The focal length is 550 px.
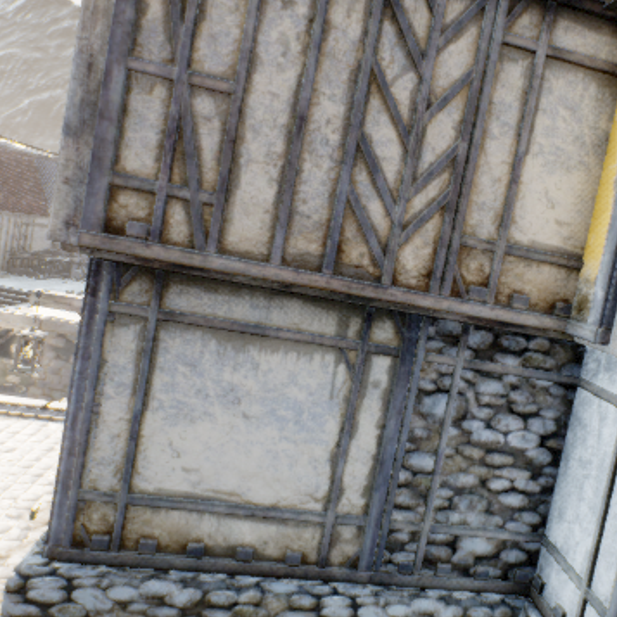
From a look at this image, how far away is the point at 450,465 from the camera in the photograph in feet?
18.7

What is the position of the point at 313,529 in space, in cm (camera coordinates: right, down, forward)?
(9, 225, 576)

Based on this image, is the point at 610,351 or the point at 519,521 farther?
the point at 519,521

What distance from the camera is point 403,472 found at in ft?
18.7

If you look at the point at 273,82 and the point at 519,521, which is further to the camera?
the point at 519,521

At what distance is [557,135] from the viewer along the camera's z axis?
15.4 ft

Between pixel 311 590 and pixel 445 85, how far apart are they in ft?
16.4

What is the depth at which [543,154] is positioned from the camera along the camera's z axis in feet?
15.5

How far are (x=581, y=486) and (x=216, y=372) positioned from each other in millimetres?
3810

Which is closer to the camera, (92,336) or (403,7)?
(403,7)

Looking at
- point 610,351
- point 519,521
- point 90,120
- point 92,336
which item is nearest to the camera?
point 610,351

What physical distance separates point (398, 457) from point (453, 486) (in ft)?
2.36

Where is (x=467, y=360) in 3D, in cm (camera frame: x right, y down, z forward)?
(166, 54, 553)

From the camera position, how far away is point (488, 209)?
15.7ft

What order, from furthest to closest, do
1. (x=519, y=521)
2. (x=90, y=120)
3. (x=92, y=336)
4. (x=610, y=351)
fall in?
1. (x=519, y=521)
2. (x=92, y=336)
3. (x=90, y=120)
4. (x=610, y=351)

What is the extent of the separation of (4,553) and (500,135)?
7436mm

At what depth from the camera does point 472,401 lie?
5.63 meters

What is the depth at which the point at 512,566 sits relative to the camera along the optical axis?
19.3 ft

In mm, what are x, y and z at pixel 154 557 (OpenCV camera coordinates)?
(-1422, 2391, 5700)

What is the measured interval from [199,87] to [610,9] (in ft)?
11.9

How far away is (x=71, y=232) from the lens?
4787 millimetres

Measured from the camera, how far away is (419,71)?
15.0ft

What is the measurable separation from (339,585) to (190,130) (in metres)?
4.59
